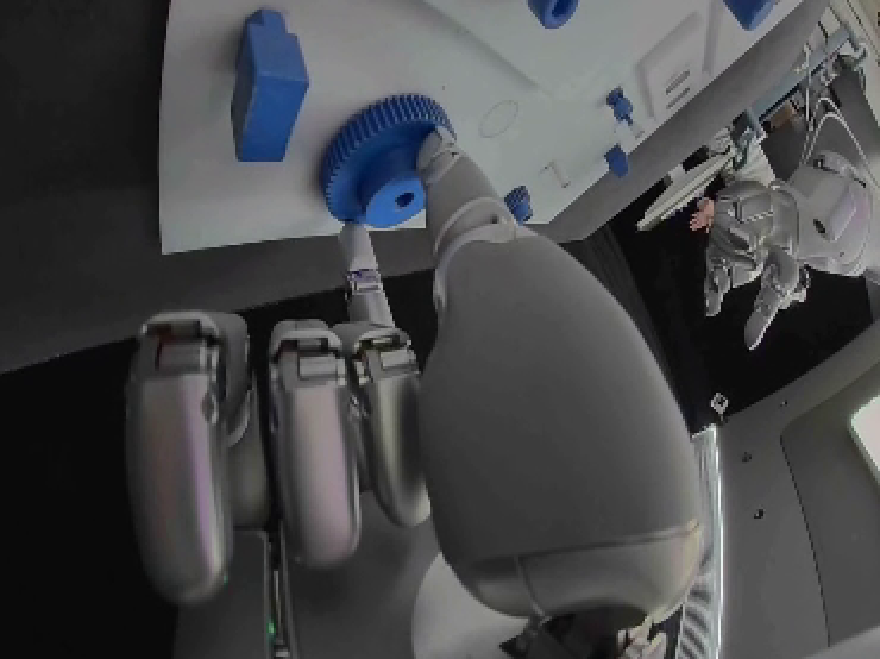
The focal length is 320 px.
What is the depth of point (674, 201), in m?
1.329
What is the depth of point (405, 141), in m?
0.113
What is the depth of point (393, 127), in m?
0.105
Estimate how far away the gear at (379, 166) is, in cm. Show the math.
Real span ≈ 4.9 cm
Opposite edges: (357, 222), (408, 94)
Span in pixels = √((408 − 357)² + (222 − 94)²) = 138 px
Distance = focal length × real span / span in pixels = 320 × 4.9 / 138 = 11.4 cm
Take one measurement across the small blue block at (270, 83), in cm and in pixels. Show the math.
Real span ≈ 2.9 cm
Opposite edges: (263, 160), (278, 14)
Span in pixels = √((278 − 263)² + (160 − 14)²) = 147 px
